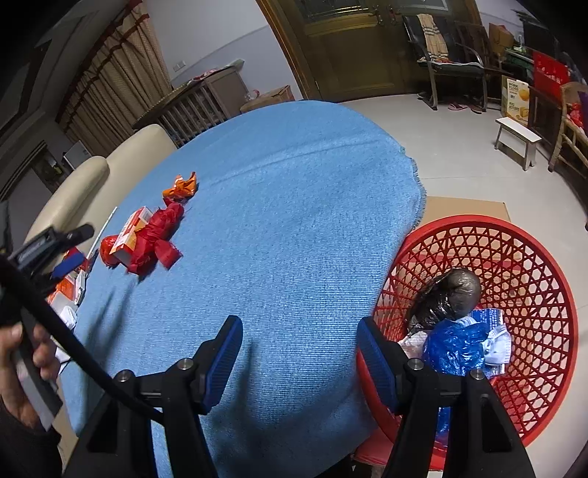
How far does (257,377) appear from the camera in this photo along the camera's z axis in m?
0.128

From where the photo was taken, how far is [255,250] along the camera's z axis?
197 millimetres

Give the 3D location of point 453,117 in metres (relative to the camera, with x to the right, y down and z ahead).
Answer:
(1.285, -1.162, 1.249)

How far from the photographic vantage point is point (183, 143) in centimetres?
196.5

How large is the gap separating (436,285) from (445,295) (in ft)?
0.060

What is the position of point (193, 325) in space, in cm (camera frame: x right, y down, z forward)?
(-9.0, 5.8, 17.4)

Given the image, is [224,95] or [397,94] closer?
[224,95]

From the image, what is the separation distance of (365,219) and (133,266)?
27.0cm

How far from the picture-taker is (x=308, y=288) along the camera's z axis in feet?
0.504

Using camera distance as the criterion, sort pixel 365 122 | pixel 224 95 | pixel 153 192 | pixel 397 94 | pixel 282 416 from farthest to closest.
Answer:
pixel 397 94, pixel 224 95, pixel 153 192, pixel 365 122, pixel 282 416

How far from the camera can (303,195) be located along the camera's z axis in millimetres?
218

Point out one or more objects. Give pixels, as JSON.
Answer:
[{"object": "red lattice basket", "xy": [533, 279]}]

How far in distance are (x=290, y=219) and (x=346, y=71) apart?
2.520 meters

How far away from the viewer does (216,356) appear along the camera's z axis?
0.082 m

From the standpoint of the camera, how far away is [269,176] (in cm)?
26.6

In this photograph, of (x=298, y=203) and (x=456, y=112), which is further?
(x=456, y=112)

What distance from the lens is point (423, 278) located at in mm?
237

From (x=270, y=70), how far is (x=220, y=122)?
2.810ft
